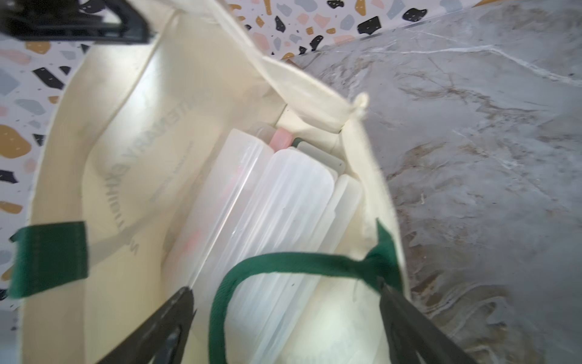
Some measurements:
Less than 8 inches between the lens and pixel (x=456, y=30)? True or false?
false
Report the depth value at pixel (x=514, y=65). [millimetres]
~315 millimetres
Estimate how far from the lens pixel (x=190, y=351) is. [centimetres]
~19.5 centimetres
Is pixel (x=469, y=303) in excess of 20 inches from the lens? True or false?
false
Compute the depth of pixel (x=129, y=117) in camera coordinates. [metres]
~0.169 metres
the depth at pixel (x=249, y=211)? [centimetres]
~20.9 centimetres
